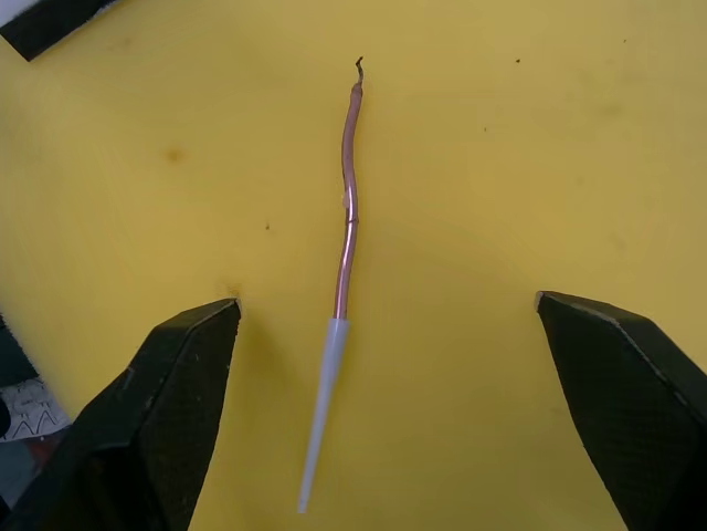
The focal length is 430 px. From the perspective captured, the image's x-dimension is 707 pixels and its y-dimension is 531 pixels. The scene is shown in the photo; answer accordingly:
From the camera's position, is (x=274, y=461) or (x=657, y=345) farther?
(x=274, y=461)

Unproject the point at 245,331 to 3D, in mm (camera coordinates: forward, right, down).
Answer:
(105, -26, 17)

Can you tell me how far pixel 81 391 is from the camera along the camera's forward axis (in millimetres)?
105

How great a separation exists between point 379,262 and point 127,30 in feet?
0.354

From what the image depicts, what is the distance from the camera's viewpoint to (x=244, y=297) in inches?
4.24

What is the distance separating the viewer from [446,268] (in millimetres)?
110

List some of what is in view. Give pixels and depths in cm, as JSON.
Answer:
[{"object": "loose candle", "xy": [341, 266], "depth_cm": 10.9}]

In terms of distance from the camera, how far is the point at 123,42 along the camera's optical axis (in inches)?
5.22

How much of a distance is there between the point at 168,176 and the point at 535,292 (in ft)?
0.332

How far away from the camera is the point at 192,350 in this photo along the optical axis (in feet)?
0.242

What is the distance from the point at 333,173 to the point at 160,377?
0.226 ft

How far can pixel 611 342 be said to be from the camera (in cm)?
7.4

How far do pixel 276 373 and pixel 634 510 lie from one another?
2.87 inches

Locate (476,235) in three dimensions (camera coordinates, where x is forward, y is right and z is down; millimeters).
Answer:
(111, 32, -7)

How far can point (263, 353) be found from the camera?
0.104 metres

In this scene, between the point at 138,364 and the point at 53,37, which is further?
the point at 53,37

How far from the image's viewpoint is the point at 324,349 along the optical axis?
0.340 ft
